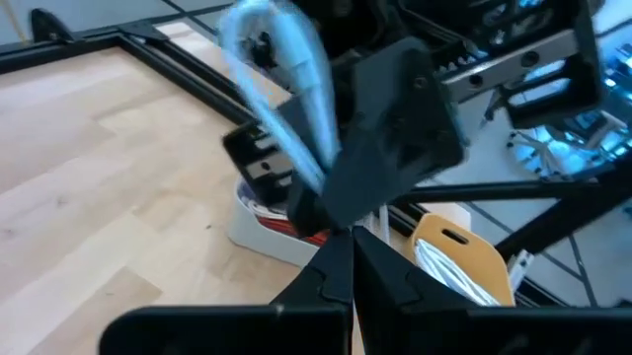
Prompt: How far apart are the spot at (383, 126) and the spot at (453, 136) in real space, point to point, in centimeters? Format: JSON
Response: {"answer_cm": 3.4}

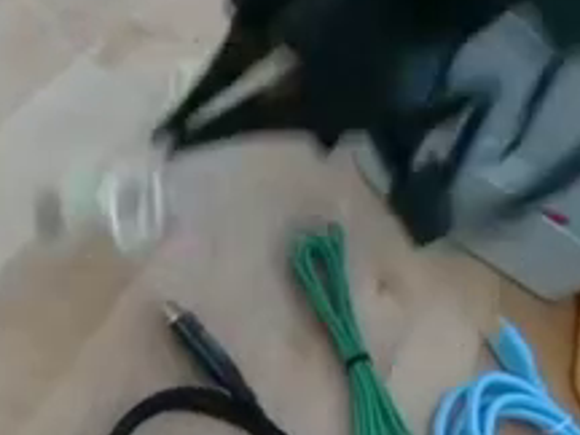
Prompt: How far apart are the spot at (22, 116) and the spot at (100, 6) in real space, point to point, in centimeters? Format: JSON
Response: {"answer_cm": 10.5}

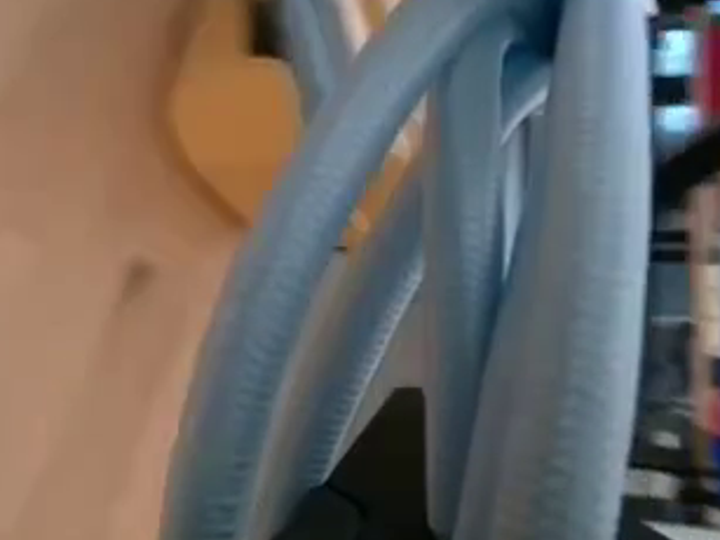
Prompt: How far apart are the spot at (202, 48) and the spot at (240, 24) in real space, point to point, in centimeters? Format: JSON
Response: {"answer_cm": 2.2}

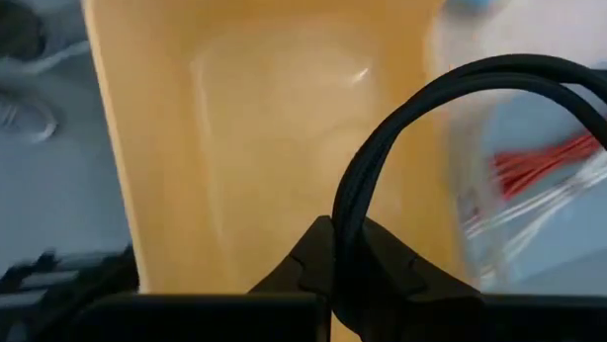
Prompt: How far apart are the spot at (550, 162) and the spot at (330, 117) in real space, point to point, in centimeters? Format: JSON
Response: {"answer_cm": 15.7}

